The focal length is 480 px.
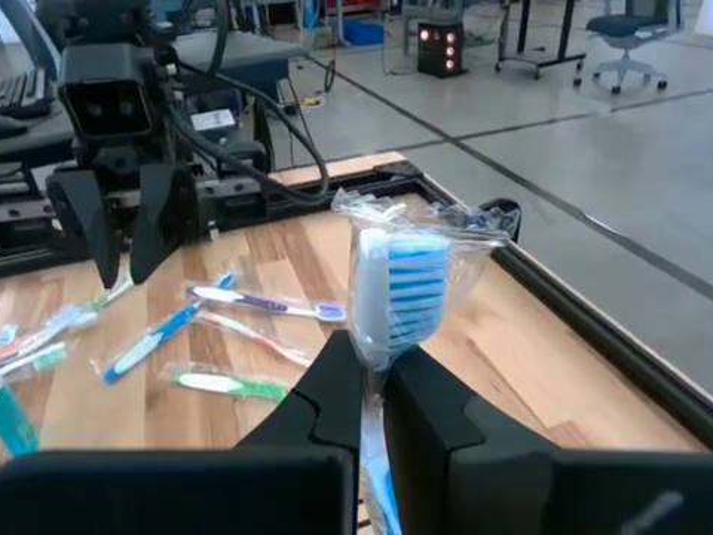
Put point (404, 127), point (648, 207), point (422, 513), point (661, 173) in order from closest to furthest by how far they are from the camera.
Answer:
point (422, 513), point (648, 207), point (661, 173), point (404, 127)

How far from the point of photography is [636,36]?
3785 millimetres

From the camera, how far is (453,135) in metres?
3.53

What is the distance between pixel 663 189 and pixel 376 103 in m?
2.41

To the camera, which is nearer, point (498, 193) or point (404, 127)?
point (498, 193)

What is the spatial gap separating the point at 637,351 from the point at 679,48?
19.866 ft

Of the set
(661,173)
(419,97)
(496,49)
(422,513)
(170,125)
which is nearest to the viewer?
(422,513)

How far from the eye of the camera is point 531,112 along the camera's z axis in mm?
3870

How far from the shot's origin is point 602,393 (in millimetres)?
415

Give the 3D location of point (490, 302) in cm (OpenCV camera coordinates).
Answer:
(14.2, 3.7, 52.4)

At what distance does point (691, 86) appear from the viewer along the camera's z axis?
4.09 m

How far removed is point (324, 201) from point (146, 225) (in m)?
0.46

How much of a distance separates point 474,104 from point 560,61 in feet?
4.10

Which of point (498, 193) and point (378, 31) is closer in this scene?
point (498, 193)

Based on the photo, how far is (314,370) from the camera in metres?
0.08

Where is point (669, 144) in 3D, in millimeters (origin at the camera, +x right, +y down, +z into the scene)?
(1989, -782, 3202)

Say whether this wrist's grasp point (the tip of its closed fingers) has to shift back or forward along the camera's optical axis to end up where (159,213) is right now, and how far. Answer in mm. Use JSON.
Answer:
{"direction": "forward", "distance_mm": 170}

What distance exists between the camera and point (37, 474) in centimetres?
3.3

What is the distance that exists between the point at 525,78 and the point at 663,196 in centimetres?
251.0

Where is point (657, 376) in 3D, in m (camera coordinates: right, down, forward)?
(0.244, 0.089, 0.406)

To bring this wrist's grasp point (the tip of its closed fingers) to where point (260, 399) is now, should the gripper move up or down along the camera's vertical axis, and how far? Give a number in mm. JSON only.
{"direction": "down", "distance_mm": 96}

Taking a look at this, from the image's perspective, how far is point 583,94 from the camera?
13.770ft

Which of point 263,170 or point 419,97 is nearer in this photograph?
point 263,170

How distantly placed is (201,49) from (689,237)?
7.446ft

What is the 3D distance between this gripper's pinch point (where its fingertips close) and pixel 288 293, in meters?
0.45

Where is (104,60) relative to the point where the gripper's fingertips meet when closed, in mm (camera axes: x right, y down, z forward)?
(-152, -142, 166)

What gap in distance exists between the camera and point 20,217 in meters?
0.29
